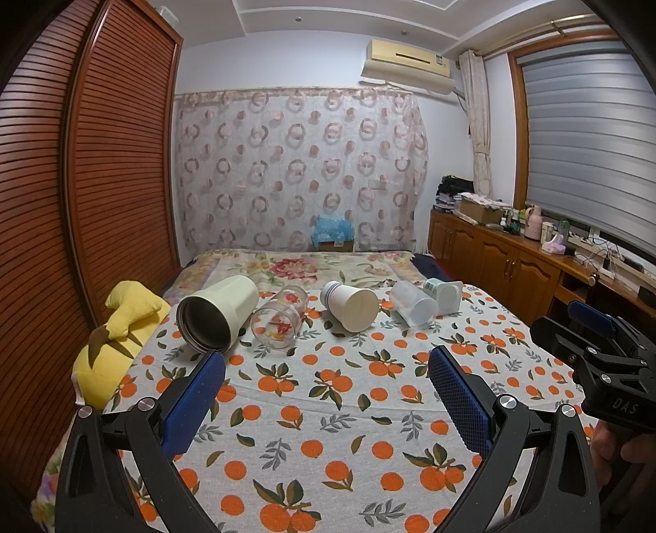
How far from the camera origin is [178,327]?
309 millimetres

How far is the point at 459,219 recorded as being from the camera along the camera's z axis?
1869 millimetres

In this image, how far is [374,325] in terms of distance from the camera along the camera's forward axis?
0.405 metres

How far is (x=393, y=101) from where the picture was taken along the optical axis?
6.066 ft

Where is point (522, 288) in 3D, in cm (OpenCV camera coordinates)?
(118.6, 5.7, 119.8)

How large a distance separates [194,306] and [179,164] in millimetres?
2202

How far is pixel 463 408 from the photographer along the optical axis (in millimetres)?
74

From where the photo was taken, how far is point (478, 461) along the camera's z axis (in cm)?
16.7

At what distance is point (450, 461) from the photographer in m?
0.175

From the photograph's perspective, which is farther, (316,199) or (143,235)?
(316,199)

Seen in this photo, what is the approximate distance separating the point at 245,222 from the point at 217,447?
2.181 meters

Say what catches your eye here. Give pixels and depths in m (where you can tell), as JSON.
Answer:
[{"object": "large cream tumbler", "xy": [217, 312]}, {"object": "white paper cup", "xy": [353, 306], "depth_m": 0.369}, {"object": "orange-print cloth", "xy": [328, 410], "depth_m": 0.247}, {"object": "patterned curtain", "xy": [299, 172], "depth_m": 2.068}, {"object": "wooden wardrobe", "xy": [82, 205]}, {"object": "white square-based cup", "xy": [445, 292], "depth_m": 0.424}]

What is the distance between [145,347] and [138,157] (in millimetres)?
979

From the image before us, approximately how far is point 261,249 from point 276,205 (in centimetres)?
43.3

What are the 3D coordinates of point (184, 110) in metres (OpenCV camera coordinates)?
(-1.313, -1.546, 1.649)

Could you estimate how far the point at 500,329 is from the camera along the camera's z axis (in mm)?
383

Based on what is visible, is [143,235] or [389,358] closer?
[389,358]

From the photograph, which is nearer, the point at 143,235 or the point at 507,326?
the point at 507,326
